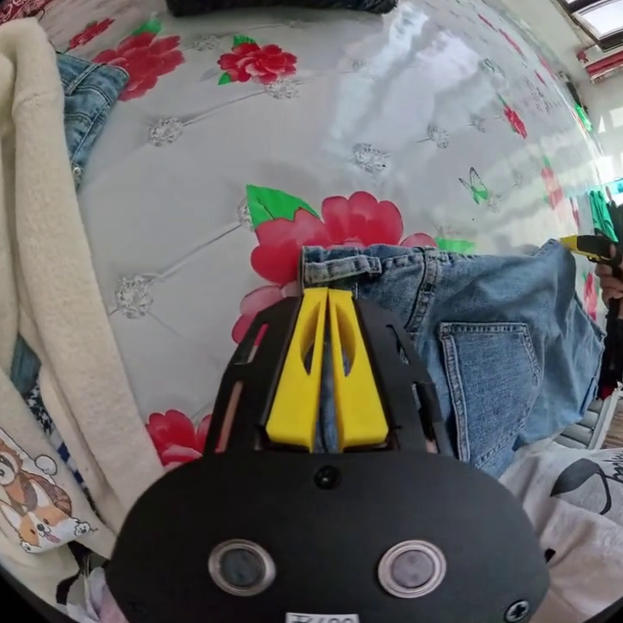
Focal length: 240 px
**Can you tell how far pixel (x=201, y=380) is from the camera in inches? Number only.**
6.7

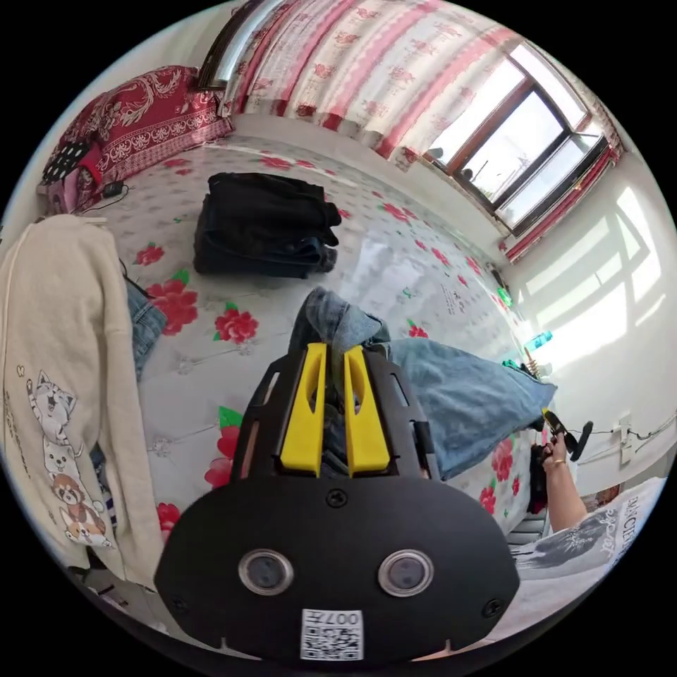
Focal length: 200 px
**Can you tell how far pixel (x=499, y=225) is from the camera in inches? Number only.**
46.4

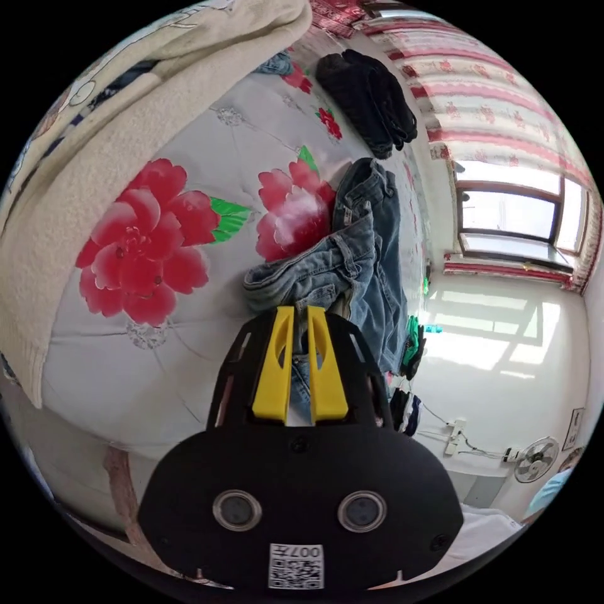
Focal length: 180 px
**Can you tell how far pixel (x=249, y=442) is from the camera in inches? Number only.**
1.8

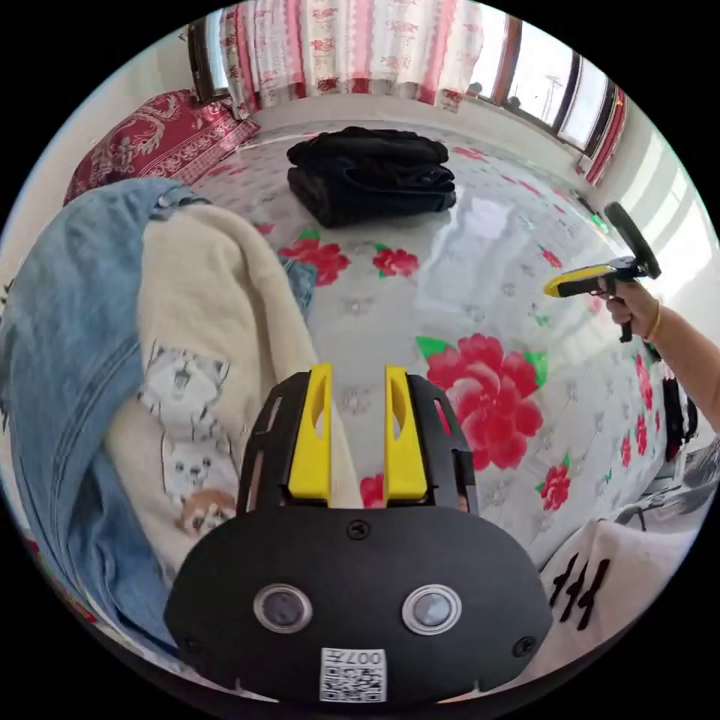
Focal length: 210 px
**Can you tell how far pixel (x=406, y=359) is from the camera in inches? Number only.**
11.4

